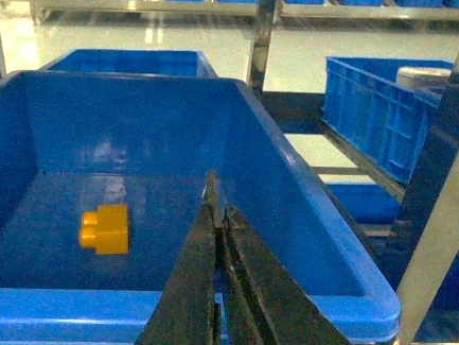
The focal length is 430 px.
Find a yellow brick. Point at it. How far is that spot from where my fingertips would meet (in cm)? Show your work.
Where the fingertips would meet: pixel (215, 222), depth ~ 10.0 cm
Yellow brick: pixel (104, 228), depth ~ 51.3 cm
Ahead = object depth - fingertip depth = 51.3 - 10.0 = 41.3 cm
Right of the fingertips ~ -9.8 cm
Down from the fingertips ~ 10.2 cm
Straight-line distance = sqrt(ahead**2 + right**2 + down**2) = sqrt(41.3**2 + (-9.8)**2 + 10.2**2) = 43.7 cm
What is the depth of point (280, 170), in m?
0.400
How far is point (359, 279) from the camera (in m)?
0.244
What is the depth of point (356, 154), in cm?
92.3
